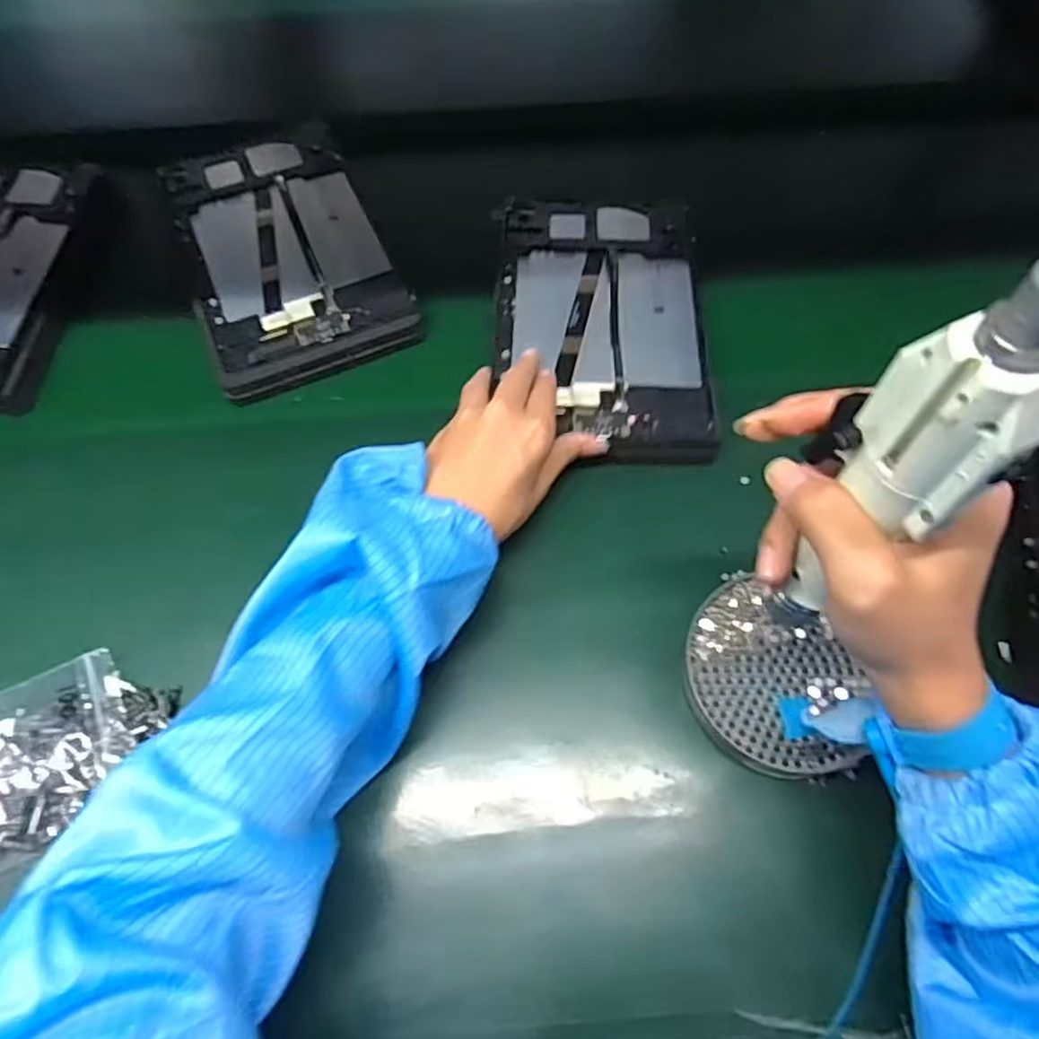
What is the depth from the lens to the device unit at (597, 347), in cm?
52.0
